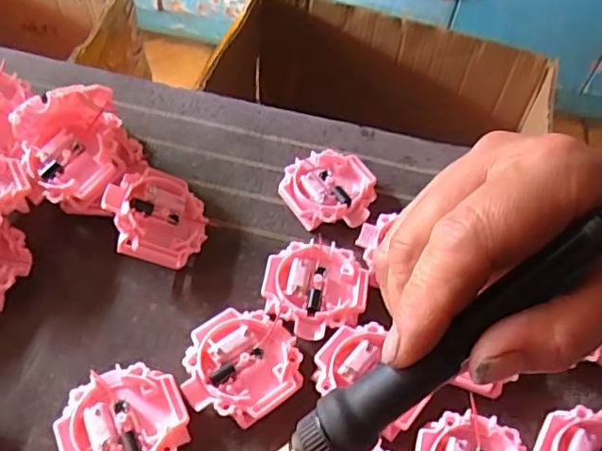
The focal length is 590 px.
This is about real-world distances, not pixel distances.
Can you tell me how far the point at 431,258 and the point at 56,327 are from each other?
0.658ft

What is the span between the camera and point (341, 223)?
333 mm

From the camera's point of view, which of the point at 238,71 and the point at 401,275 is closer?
the point at 401,275

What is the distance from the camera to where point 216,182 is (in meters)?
0.356

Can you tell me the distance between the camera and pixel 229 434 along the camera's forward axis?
0.859 ft

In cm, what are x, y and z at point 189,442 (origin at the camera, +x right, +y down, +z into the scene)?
(-4.9, 9.6, 25.8)

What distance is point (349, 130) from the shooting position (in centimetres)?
38.8

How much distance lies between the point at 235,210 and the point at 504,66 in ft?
1.827

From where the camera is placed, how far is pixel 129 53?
80.7 cm

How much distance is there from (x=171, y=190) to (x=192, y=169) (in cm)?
4.3

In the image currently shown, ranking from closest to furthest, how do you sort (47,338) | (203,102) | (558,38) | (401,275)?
1. (401,275)
2. (47,338)
3. (203,102)
4. (558,38)

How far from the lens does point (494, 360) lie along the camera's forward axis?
167 mm

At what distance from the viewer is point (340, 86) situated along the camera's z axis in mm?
864

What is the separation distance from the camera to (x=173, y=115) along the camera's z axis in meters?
0.390

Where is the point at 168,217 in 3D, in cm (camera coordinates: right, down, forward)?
(-7.0, -0.4, 31.4)

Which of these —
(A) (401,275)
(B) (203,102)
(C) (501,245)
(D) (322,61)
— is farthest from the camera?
(D) (322,61)

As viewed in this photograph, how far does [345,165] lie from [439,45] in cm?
48.4

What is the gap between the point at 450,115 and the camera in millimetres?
850

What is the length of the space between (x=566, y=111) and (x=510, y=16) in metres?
0.275

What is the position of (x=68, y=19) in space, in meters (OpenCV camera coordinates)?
(-0.334, -0.295, 0.869)

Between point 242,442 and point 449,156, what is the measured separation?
0.723ft

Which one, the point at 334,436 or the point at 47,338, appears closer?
the point at 334,436

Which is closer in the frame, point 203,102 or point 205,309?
point 205,309
